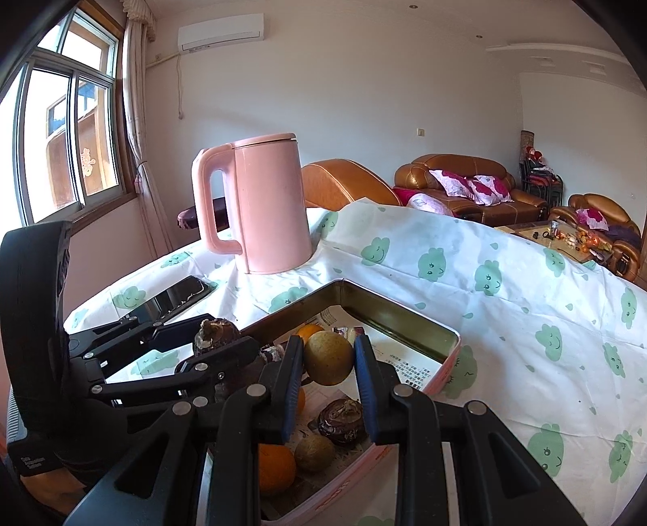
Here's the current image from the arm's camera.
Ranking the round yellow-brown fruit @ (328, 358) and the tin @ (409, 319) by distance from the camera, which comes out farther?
tin
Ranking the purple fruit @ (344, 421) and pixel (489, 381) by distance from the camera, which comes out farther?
pixel (489, 381)
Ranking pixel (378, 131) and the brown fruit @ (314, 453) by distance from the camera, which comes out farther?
pixel (378, 131)
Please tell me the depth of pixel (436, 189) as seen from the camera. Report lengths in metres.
2.207
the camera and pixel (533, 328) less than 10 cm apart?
Nope
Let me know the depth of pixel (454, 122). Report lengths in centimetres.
240.6
